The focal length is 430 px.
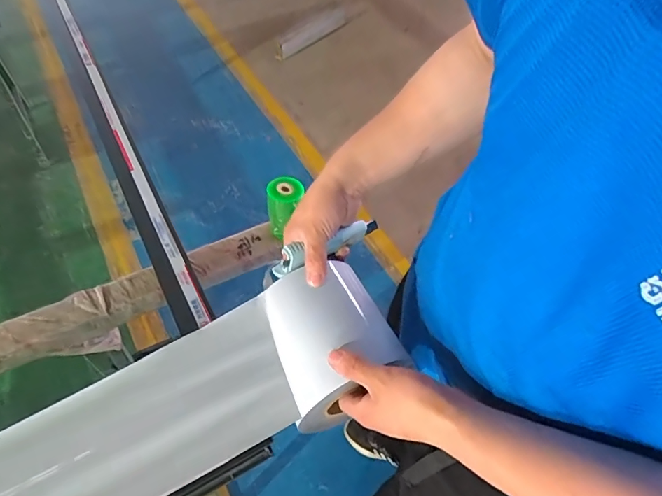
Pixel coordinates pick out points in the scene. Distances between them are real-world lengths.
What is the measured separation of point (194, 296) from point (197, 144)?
186.1 centimetres

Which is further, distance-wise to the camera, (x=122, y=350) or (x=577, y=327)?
(x=122, y=350)

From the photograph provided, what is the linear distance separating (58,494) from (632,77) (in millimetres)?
525

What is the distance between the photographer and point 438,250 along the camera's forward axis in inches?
17.86

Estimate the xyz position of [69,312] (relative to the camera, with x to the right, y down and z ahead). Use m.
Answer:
(-0.370, 0.091, 0.599)

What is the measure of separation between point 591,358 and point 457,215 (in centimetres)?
17.1

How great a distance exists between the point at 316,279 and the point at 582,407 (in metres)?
0.275

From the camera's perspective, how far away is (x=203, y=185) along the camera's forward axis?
2.213m

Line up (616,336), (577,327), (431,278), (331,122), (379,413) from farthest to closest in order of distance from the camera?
1. (331,122)
2. (431,278)
3. (379,413)
4. (577,327)
5. (616,336)

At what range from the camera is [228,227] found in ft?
6.572

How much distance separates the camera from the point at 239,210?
1993 millimetres

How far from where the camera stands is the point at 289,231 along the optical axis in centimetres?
52.0

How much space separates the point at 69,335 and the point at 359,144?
0.475 metres

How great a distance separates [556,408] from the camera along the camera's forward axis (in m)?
0.345

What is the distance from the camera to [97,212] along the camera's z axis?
1845mm

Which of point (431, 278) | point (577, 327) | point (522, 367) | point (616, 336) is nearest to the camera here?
point (616, 336)

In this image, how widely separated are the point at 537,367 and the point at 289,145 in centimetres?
220.4

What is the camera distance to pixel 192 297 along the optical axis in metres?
0.537

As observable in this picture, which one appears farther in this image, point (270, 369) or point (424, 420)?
point (270, 369)

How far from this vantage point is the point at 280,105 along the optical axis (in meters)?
2.626

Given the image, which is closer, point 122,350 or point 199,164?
point 122,350

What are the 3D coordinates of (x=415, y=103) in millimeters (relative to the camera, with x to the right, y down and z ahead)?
(93, -161, 477)

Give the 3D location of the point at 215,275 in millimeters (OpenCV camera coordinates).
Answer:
(-183, 44, 675)
